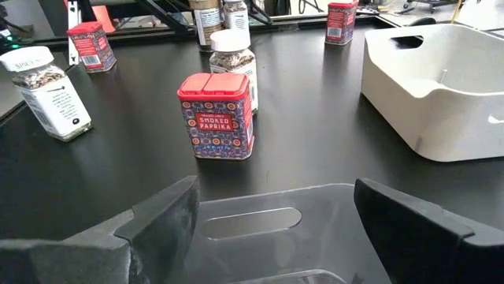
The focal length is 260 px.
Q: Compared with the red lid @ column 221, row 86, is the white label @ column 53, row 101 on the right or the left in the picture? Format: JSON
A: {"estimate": "left"}
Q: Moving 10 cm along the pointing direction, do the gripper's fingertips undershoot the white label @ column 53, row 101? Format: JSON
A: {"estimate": true}
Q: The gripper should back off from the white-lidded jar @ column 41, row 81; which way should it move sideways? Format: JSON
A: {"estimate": "right"}
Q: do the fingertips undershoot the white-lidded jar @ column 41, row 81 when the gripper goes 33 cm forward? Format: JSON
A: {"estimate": false}
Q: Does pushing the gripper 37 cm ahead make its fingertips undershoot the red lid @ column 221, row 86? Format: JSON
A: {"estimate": false}
